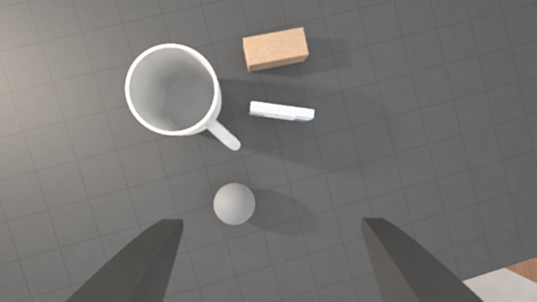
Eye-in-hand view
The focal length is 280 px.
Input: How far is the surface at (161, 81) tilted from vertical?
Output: Around 6°.
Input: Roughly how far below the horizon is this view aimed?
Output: Around 85°.
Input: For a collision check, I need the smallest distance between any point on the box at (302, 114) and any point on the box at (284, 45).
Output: Around 0.04 m.
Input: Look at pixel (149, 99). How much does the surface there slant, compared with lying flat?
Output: Around 86°.
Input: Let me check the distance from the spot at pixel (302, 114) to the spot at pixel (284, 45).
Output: Around 0.07 m.
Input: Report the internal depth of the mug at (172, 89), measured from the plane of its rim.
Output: Around 0.08 m.
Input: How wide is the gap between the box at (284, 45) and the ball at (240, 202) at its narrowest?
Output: Around 0.12 m.
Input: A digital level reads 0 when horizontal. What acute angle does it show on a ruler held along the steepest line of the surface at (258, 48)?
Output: Around 0°.
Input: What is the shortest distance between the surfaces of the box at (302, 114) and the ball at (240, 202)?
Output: Around 0.08 m.
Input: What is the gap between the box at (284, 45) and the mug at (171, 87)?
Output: Around 0.04 m.
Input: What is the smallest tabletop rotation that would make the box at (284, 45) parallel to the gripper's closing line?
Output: Around 12°.
